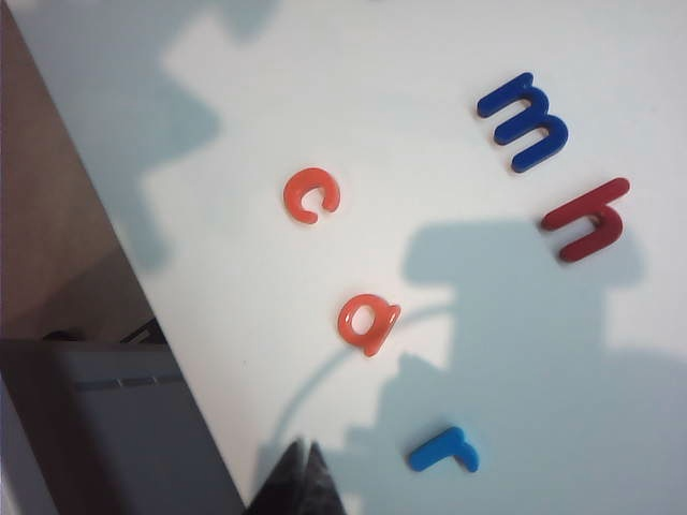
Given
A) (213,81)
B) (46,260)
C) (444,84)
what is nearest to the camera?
(444,84)

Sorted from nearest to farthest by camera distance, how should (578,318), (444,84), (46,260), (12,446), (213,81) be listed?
(578,318) < (444,84) < (213,81) < (12,446) < (46,260)

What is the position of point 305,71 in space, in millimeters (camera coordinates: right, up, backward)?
(-20, 83, -219)

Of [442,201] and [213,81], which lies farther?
[213,81]

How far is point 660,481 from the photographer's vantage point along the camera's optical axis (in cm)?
16.9

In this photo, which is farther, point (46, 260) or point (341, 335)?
point (46, 260)

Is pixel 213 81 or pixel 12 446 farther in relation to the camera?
pixel 12 446

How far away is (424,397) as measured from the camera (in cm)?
19.2

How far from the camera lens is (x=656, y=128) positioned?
0.592ft

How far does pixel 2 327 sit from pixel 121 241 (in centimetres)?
119.3

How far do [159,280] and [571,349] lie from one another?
17.8 centimetres

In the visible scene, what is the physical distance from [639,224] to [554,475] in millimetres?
96

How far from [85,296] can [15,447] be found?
0.940 m

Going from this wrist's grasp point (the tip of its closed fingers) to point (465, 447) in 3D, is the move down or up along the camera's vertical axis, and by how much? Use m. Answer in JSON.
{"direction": "down", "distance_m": 0.035}

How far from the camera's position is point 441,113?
20.1 centimetres

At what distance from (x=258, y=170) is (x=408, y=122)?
7.0cm

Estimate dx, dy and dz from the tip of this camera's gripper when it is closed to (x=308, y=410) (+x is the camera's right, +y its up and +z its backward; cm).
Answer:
(-0.8, -2.7, -10.8)

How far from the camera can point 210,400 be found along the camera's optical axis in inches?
8.46

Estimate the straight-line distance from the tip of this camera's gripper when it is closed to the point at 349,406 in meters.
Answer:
0.107

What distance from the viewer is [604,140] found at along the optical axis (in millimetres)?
185

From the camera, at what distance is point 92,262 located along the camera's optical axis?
111.2 centimetres

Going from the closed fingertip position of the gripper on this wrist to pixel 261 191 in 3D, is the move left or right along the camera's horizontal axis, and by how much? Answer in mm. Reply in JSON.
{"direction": "left", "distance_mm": 31}

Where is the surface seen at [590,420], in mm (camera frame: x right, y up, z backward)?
(87, -59, -177)

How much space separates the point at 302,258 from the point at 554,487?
130 millimetres

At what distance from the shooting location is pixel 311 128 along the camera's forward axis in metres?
0.215

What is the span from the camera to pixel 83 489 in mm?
406

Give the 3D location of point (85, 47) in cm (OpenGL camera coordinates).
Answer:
(-13.6, 10.7, -25.2)
